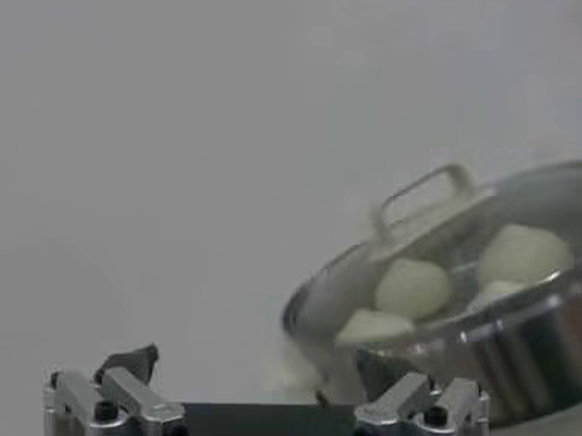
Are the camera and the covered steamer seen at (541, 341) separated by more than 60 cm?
No
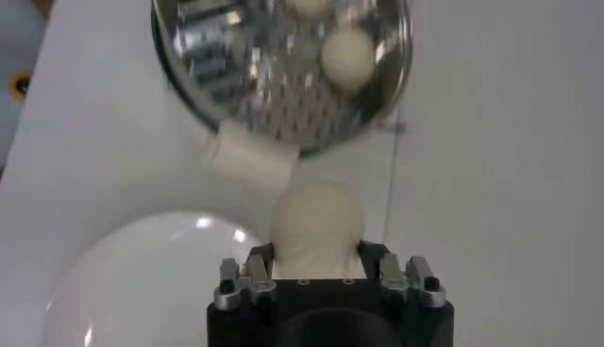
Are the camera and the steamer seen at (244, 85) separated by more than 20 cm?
Yes
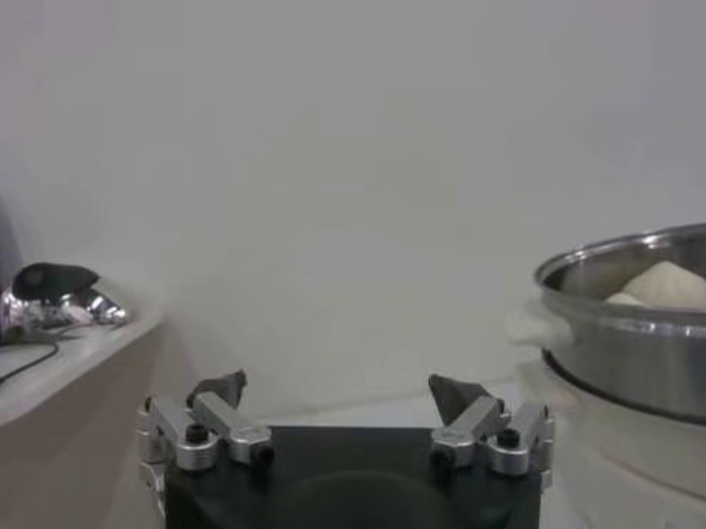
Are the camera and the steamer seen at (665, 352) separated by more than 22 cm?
Yes
